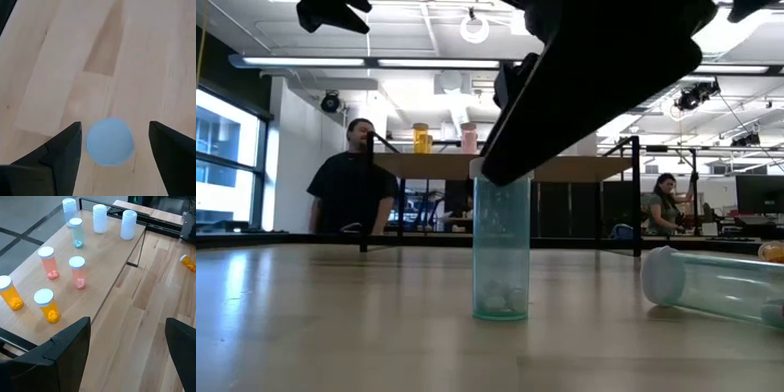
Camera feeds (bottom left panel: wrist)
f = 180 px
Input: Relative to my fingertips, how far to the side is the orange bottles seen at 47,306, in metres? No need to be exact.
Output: 0.11 metres to the left, more or less.
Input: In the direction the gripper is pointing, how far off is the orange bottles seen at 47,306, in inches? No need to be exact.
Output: Approx. 5 inches.
